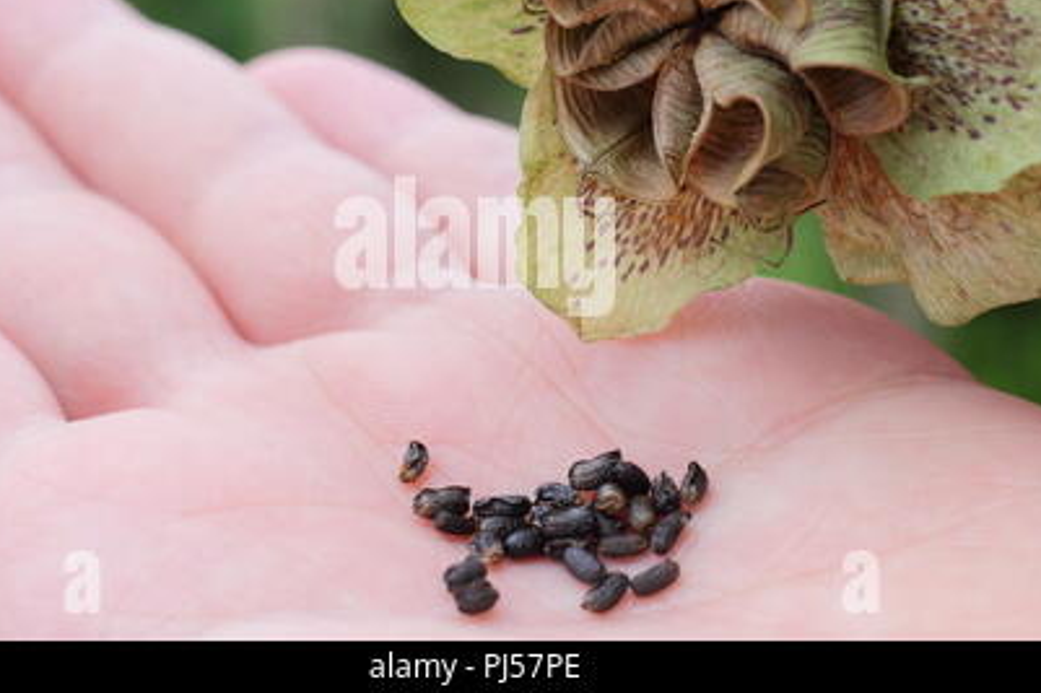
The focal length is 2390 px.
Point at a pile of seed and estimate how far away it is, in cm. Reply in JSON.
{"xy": [564, 528], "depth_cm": 20.2}
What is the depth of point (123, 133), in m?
0.268
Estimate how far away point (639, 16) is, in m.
0.201
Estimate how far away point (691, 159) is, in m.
0.200
